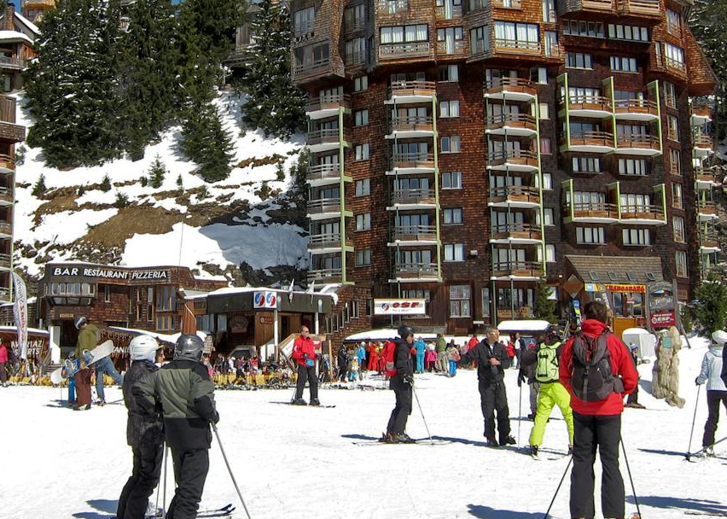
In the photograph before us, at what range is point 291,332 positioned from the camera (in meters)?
48.2

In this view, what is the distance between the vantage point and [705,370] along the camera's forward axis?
1521 cm

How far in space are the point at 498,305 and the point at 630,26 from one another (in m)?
21.7

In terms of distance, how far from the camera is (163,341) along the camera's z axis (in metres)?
15.8

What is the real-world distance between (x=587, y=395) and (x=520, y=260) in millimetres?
51209

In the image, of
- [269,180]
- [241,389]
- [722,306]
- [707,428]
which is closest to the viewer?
[707,428]

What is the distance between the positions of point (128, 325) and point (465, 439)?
4396cm

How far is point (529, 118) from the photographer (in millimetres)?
60678

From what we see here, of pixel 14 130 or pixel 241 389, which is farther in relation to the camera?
pixel 14 130

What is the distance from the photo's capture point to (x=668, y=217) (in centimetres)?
6323

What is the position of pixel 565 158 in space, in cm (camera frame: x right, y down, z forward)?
(1322, -665, 6222)

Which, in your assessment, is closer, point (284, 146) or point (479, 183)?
point (479, 183)

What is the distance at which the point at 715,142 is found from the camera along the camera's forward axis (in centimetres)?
7801

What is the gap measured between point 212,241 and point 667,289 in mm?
31491

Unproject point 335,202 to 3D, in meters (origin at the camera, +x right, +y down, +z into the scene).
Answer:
(-1.87, -3.78, 61.88)

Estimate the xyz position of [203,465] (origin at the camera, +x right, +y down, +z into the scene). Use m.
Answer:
(-1.42, 1.82, 8.11)

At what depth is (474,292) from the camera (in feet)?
191

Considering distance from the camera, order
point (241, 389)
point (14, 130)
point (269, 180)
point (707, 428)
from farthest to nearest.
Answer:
point (269, 180), point (14, 130), point (241, 389), point (707, 428)

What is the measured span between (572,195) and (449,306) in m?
11.3

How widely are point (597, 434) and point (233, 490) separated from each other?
16.8ft

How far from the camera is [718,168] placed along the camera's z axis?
74.0 meters

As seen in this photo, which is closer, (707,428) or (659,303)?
(707,428)

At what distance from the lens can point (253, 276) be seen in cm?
6491
